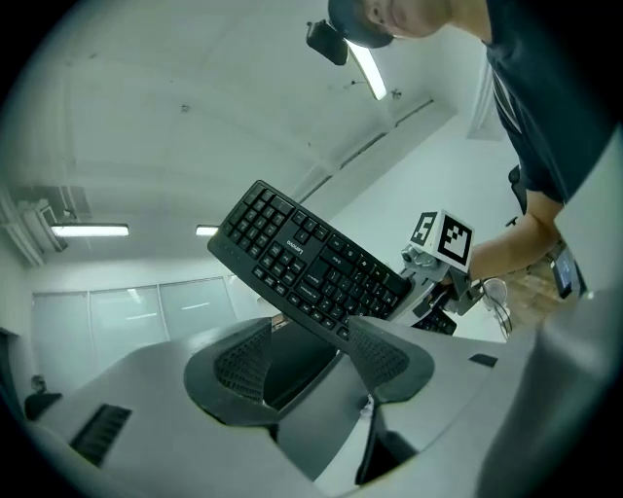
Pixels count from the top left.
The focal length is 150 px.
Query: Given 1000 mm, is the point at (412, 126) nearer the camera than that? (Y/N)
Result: N
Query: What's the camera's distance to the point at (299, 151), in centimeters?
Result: 233.2 cm
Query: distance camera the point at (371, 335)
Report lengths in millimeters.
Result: 66 mm
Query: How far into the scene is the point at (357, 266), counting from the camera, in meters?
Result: 0.191 m
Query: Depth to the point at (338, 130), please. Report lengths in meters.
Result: 2.251 m
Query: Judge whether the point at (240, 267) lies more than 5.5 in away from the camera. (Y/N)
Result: Y
